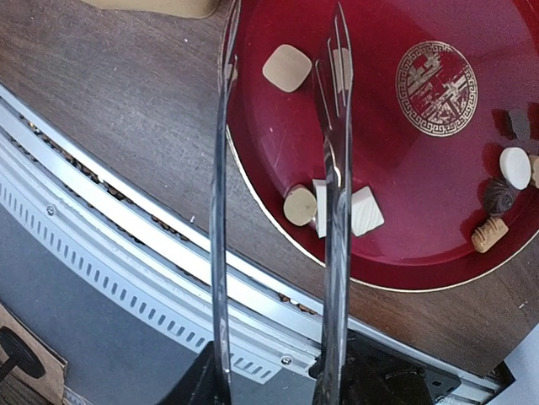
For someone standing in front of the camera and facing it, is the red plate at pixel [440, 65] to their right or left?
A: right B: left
B: left

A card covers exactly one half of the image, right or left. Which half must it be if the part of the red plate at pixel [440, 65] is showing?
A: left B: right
A: left

